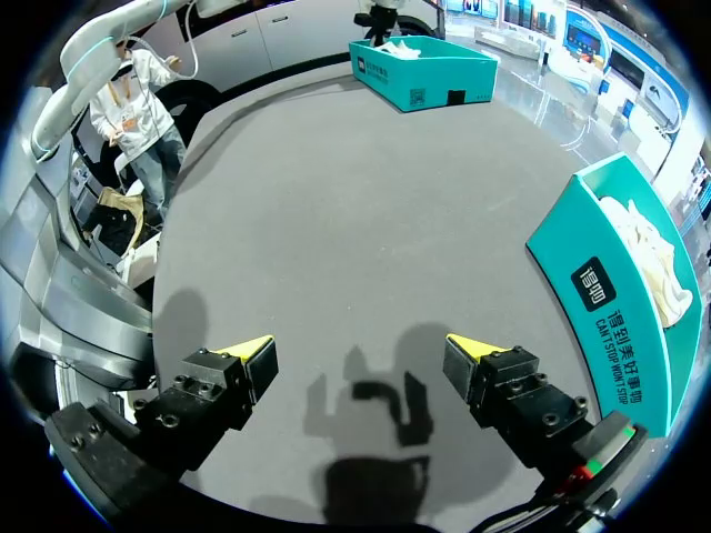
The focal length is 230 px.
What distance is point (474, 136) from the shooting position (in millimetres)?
412

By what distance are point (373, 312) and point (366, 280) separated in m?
0.04

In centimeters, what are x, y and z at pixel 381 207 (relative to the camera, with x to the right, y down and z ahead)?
(3.1, -7.1, 34.1)

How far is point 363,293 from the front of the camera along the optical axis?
0.915 ft

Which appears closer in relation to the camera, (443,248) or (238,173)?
(443,248)

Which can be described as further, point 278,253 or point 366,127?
point 366,127

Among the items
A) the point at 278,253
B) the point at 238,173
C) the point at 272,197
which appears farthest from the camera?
the point at 238,173

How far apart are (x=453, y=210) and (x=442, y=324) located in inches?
6.66

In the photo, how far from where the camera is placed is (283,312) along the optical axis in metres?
0.28

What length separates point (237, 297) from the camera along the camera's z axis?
29.5cm

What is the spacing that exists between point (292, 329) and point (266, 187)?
10.55 inches

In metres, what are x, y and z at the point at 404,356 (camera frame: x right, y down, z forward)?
(0.048, 0.110, 0.237)

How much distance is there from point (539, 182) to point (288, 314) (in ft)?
1.57

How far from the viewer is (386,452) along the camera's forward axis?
18.4 centimetres

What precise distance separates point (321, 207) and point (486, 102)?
22.24 inches

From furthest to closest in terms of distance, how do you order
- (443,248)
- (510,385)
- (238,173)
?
(238,173)
(443,248)
(510,385)

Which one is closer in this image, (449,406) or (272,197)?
(449,406)

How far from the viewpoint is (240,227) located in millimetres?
357

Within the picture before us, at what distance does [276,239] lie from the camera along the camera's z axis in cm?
33.4

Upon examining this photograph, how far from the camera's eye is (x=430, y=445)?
18.2cm

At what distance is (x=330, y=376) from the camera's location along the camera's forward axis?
0.23 m

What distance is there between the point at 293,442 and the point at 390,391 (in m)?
0.13

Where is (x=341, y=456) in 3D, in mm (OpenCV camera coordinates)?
(-20, 218, 185)
